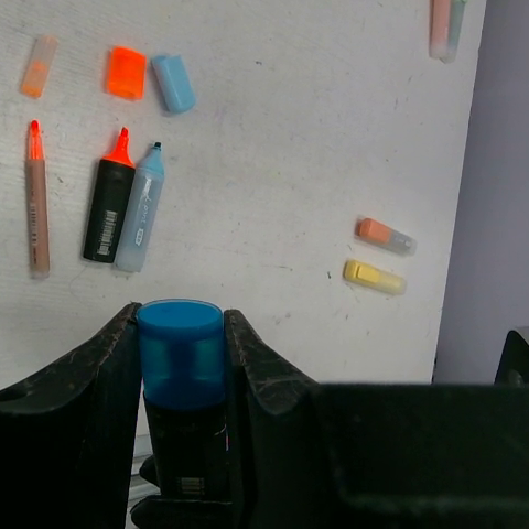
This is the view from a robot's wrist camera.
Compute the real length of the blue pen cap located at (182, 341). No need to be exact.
About 0.03 meters, I think.
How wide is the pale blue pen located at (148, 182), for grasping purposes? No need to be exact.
It measures about 0.02 meters.
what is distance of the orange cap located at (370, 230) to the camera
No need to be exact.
I'd estimate 0.50 meters.
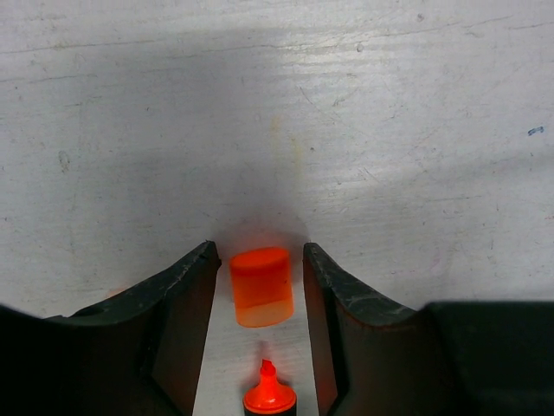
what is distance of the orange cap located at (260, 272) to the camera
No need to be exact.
I'd estimate 0.14 meters.
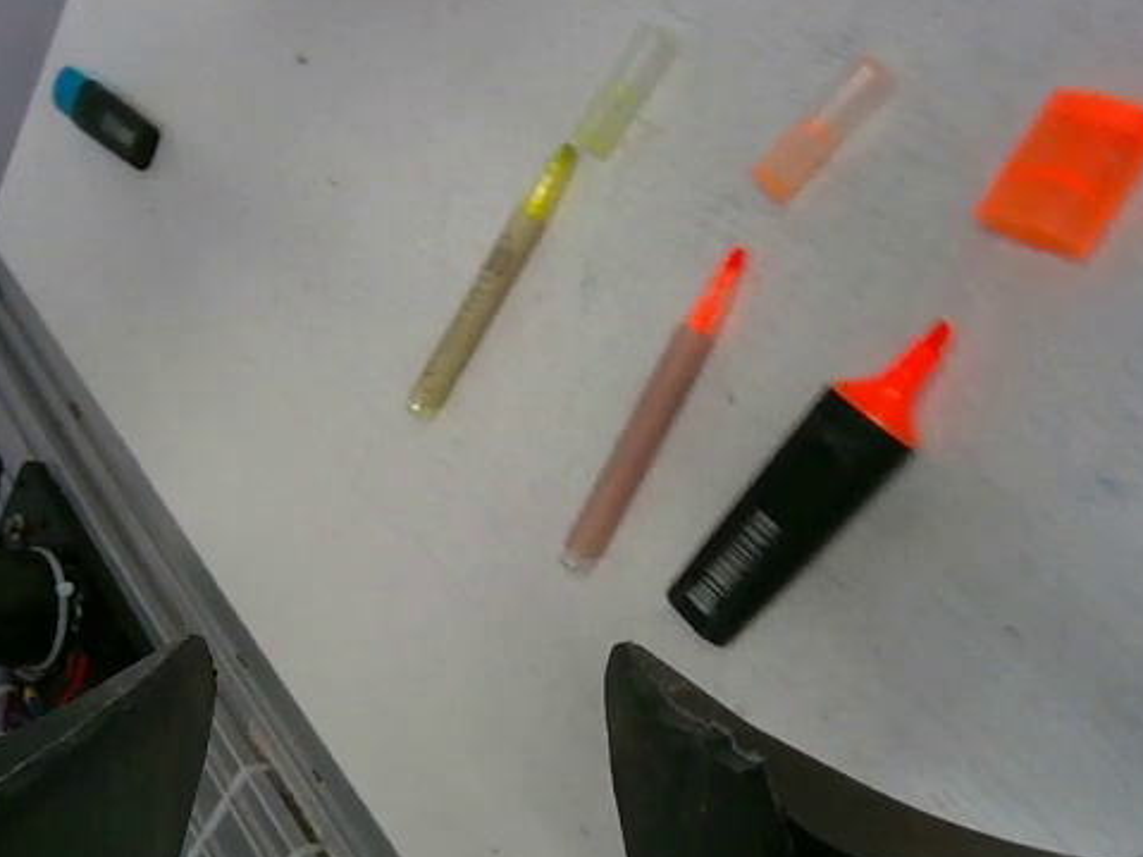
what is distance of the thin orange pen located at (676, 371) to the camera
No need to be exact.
I'd estimate 0.27 meters.
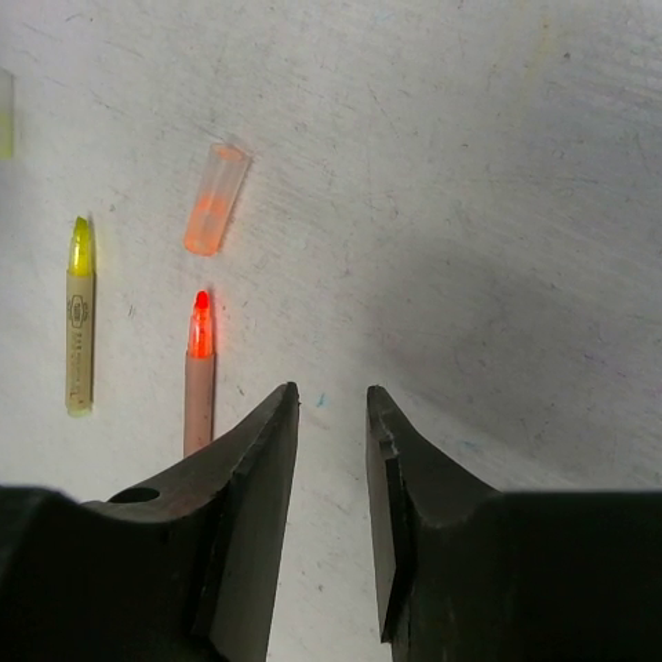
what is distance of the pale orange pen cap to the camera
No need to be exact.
I'd estimate 0.18 meters.
